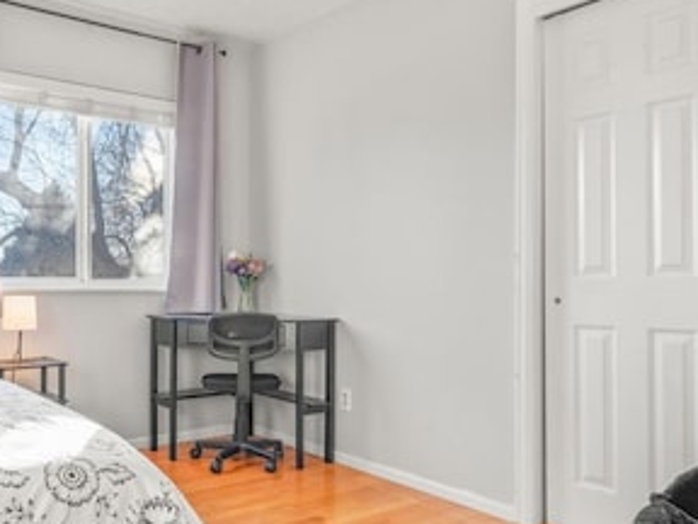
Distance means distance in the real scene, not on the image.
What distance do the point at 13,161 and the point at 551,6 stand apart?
2.72 metres

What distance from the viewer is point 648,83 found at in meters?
2.84

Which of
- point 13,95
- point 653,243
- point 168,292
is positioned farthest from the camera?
point 168,292

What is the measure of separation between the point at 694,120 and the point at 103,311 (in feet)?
9.56

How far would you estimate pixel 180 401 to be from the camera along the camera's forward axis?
399cm

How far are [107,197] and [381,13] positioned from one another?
6.08 ft

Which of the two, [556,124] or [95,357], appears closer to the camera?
[556,124]

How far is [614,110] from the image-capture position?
293 cm

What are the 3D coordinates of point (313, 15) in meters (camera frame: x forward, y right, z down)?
(4.03, -0.24, -1.45)

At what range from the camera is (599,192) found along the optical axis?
9.79 feet

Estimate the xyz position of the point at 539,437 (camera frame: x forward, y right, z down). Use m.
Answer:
(3.07, 0.75, 0.74)

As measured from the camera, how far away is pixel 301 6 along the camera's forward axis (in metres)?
3.89

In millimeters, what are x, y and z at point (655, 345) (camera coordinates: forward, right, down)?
(2821, 1085, 313)

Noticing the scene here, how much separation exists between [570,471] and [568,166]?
1262 millimetres

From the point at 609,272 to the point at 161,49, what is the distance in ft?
9.07

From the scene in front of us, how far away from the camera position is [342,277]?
12.8 ft

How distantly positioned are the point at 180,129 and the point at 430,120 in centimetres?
153

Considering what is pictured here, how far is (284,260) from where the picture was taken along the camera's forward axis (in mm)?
4265

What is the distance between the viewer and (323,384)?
13.1 feet

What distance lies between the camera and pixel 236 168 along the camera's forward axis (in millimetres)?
4428

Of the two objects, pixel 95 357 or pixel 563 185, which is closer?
pixel 563 185

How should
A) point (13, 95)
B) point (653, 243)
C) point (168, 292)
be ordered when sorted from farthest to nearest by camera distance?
point (168, 292) > point (13, 95) > point (653, 243)
